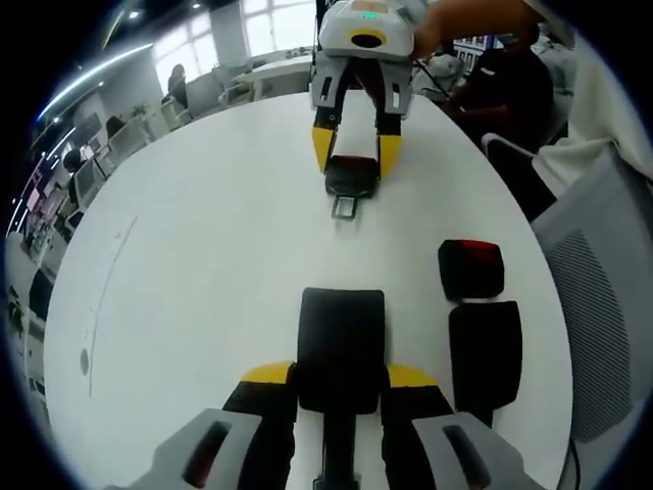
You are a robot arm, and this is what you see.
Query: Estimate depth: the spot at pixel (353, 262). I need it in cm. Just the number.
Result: 17.5
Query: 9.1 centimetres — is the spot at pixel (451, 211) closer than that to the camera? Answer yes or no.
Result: No.
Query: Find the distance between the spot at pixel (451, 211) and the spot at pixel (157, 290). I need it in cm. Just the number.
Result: 32.0
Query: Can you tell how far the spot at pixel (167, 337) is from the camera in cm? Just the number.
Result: 14.2
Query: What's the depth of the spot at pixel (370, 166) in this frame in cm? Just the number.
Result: 19.9
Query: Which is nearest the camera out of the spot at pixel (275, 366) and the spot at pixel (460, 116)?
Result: spot at pixel (275, 366)
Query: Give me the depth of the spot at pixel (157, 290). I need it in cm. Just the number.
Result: 16.8
